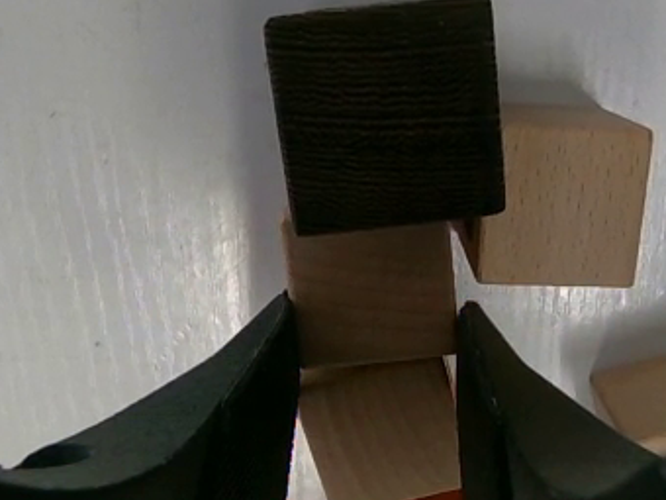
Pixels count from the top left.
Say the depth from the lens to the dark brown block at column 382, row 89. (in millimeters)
100 millimeters
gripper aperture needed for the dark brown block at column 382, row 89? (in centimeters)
3 centimeters
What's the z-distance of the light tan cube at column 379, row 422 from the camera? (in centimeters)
14 centimeters
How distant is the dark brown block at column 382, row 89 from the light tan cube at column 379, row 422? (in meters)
0.07 meters
